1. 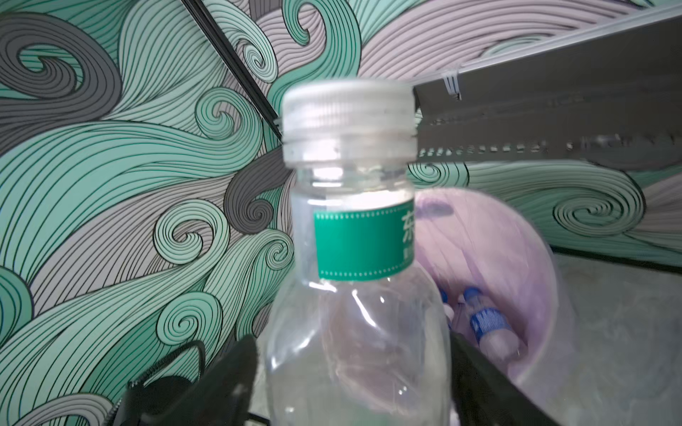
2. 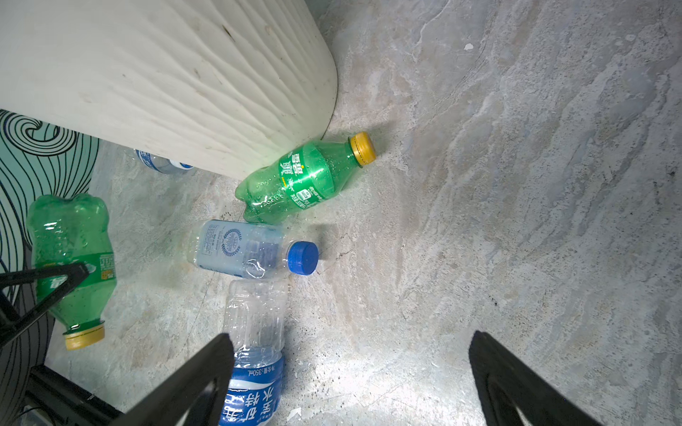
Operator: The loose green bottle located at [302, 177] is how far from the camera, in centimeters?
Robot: 23.4 centimeters
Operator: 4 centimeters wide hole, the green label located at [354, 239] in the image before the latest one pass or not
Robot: yes
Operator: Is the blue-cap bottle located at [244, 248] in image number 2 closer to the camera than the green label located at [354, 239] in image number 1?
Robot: no
